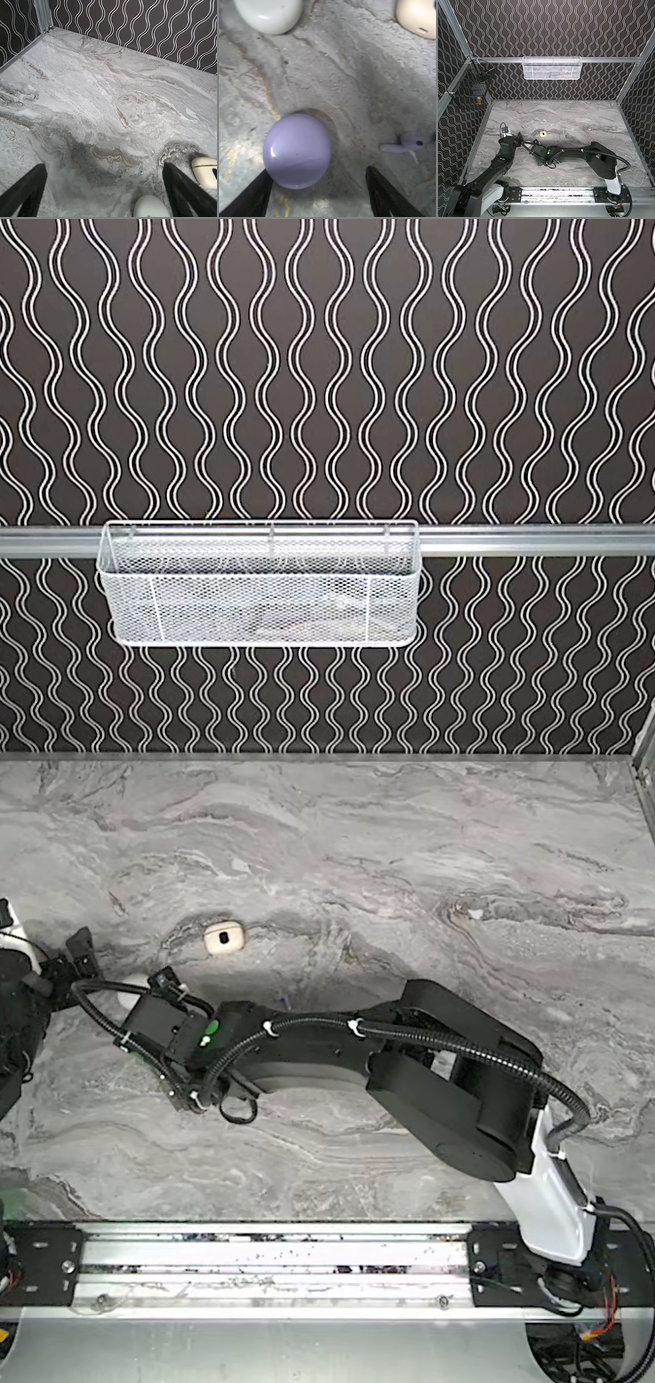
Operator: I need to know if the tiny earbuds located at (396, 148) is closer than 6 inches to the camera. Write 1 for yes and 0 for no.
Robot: 1
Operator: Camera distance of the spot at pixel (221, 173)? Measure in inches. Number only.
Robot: 4
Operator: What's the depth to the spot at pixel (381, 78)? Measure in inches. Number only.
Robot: 4
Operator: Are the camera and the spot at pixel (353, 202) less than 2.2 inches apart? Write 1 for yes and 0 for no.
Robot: 0
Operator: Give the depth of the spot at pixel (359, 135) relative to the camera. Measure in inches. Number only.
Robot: 4
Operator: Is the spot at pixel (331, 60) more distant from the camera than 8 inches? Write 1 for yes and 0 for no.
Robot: 0
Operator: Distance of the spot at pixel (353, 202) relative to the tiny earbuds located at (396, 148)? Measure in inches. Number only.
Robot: 2
